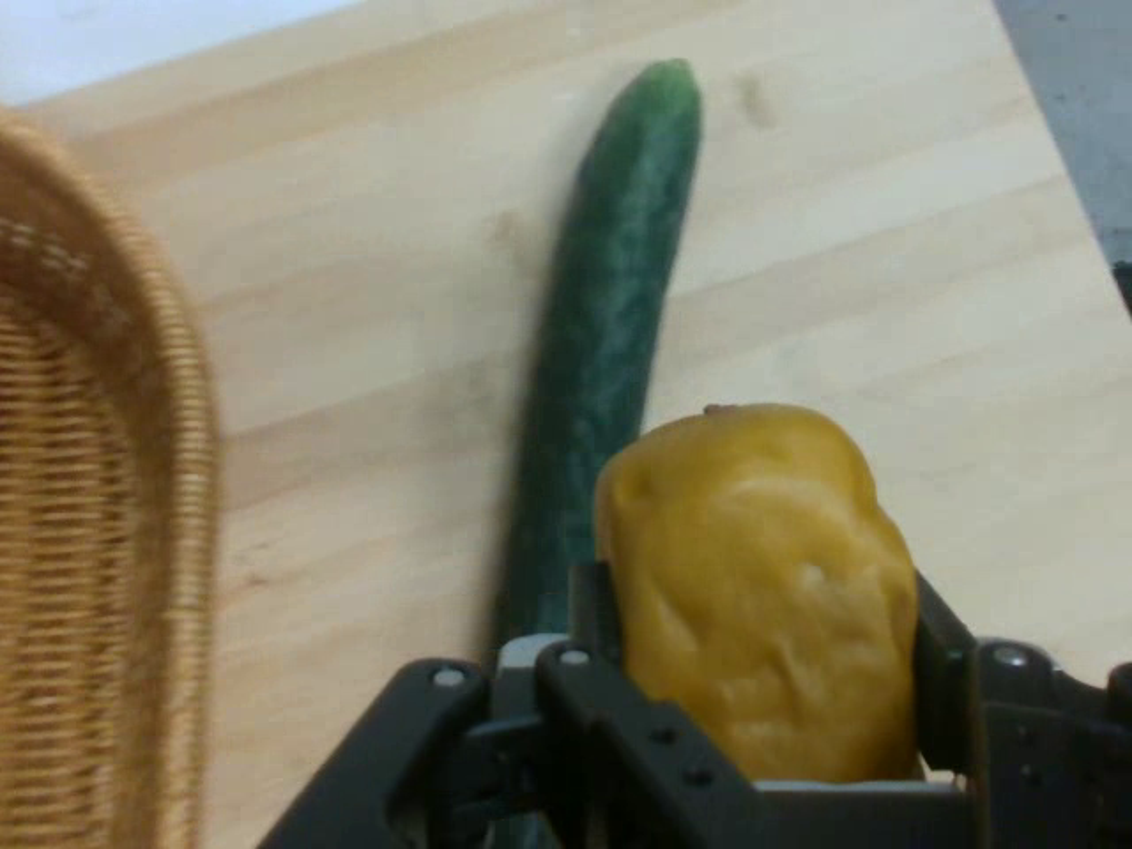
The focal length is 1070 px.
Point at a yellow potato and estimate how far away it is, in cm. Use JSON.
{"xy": [761, 584], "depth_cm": 14.5}
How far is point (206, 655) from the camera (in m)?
0.26
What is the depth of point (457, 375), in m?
0.36
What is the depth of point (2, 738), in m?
0.33
